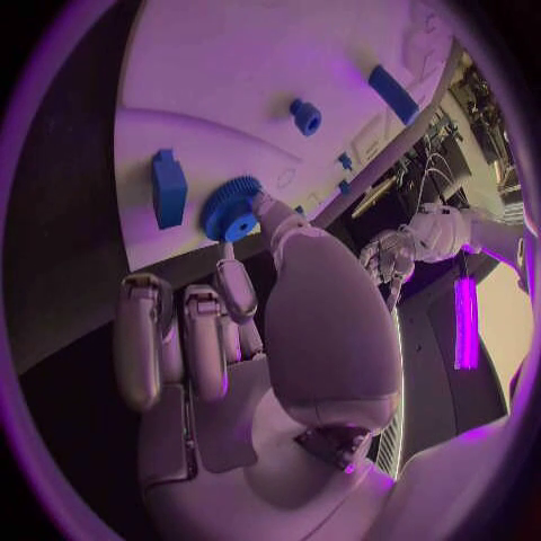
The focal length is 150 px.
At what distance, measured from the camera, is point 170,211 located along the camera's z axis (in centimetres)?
6.0

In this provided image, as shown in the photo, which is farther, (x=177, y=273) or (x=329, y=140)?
(x=177, y=273)

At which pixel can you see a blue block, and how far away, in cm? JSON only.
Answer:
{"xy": [170, 187], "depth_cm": 5.2}

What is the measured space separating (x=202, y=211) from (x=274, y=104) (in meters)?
0.08

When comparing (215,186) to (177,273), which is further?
(177,273)

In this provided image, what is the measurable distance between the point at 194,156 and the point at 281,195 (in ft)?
0.40

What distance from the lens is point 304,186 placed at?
0.626 ft

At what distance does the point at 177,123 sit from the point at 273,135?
0.189 feet

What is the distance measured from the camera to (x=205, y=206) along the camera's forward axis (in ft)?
0.35

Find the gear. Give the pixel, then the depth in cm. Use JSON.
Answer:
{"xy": [231, 210], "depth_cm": 11.3}

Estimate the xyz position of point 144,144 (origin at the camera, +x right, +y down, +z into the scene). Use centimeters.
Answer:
(-5.4, -4.5, 4.6)

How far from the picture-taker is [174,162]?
0.06 m

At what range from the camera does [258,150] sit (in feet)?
0.30

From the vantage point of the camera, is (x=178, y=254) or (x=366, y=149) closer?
(x=178, y=254)

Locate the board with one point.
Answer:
(225,68)

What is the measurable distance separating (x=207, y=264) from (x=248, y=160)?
0.516 ft

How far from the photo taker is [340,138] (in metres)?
0.13

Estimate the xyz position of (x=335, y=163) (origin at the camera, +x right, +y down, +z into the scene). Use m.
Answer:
(0.098, -0.121, 0.183)

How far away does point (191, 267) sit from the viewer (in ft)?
0.64

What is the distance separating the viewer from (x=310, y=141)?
0.11 metres
